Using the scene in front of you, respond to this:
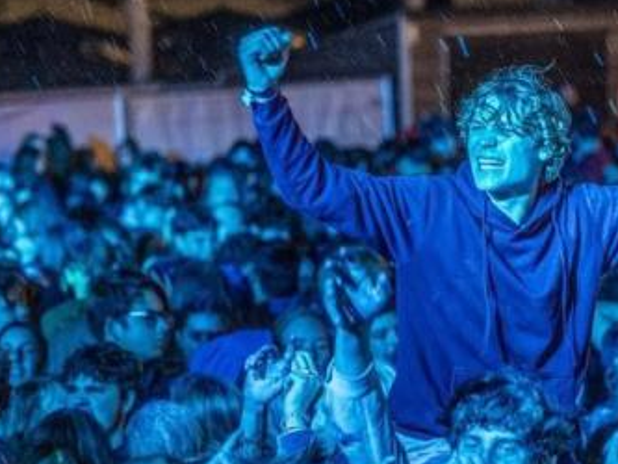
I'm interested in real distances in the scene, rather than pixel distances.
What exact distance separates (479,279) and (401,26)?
748 inches

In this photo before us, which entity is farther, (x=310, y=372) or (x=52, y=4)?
(x=52, y=4)

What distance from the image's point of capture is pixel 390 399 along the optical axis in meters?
5.25

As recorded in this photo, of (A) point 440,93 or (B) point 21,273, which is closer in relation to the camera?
(B) point 21,273

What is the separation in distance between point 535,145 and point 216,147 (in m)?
17.0

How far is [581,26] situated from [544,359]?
20750 millimetres

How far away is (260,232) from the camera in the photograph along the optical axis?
10.5 m

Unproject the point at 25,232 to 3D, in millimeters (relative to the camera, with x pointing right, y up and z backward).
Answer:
(-1418, -4, -10995)

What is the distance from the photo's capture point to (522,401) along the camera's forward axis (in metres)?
3.86

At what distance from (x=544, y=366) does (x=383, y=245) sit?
0.50 metres

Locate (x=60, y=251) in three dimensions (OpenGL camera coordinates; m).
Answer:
(-1.15, -0.09, -10.18)

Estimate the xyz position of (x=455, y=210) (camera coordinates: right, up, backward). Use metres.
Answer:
(0.35, 0.05, -5.23)

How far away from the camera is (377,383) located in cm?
450

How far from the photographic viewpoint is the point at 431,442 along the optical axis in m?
5.05

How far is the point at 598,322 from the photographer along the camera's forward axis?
744cm

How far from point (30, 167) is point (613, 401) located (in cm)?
990

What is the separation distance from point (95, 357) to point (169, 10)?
22.7 meters

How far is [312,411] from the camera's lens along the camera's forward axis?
15.7 feet

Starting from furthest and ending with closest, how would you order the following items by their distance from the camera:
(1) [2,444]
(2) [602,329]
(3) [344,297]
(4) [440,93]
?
(4) [440,93] > (2) [602,329] > (1) [2,444] > (3) [344,297]

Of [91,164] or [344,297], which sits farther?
[91,164]

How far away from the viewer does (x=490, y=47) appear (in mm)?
25328

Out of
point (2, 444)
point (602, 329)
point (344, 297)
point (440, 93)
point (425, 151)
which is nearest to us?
point (344, 297)

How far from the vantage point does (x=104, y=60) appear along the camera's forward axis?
2567 cm
